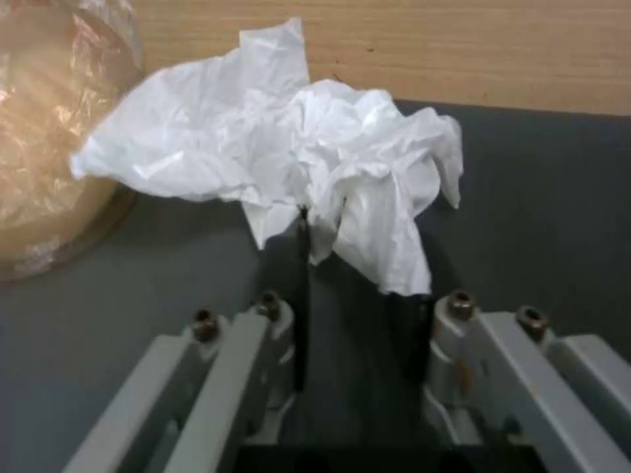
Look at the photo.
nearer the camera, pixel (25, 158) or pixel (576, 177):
Pixel (25, 158).
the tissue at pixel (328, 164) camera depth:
4.6 in.
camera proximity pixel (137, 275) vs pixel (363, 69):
Pixel (137, 275).
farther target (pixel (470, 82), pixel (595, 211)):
Pixel (470, 82).
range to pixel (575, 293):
4.5 in.
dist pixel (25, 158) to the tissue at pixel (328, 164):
4.1 in.
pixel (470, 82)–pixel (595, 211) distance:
3.1 in.
